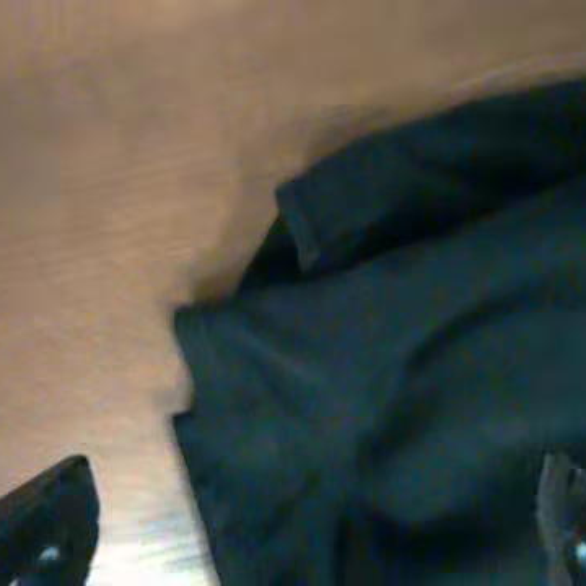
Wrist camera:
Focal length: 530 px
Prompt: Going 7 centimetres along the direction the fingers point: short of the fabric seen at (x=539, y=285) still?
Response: Yes

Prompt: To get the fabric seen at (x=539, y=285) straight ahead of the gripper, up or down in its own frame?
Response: down

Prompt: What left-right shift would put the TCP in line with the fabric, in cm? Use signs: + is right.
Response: +9.5

